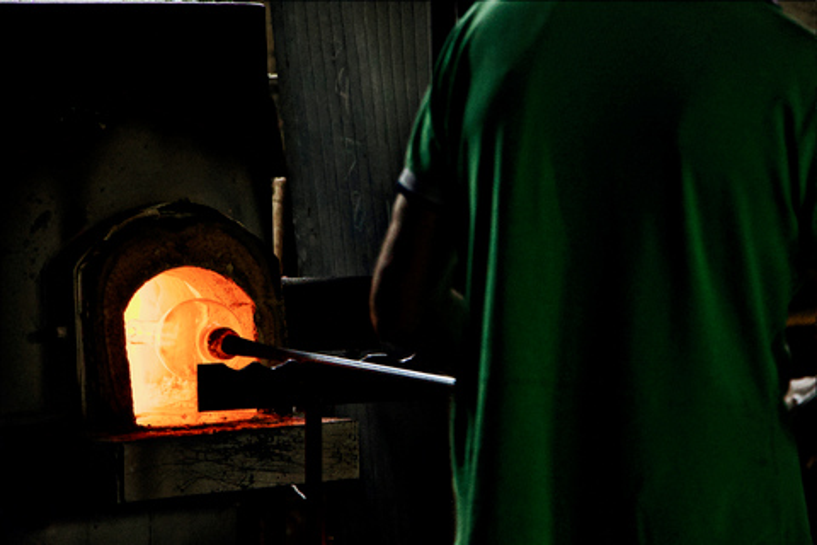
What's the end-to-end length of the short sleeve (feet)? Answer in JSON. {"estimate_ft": 0.7}
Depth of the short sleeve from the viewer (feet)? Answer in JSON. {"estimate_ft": 5.3}
